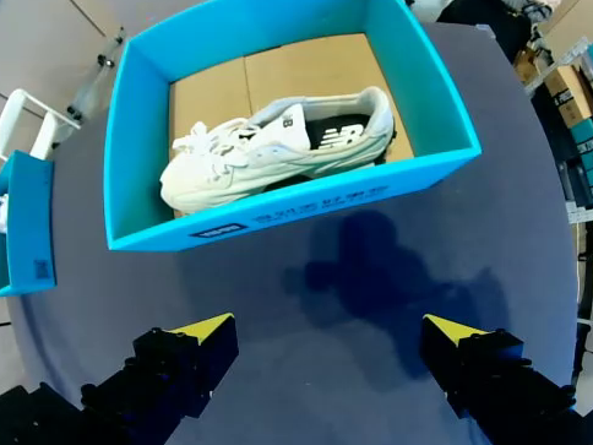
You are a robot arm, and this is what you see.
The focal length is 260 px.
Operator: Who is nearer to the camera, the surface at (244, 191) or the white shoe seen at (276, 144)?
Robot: The white shoe seen at (276, 144), by the look of it.
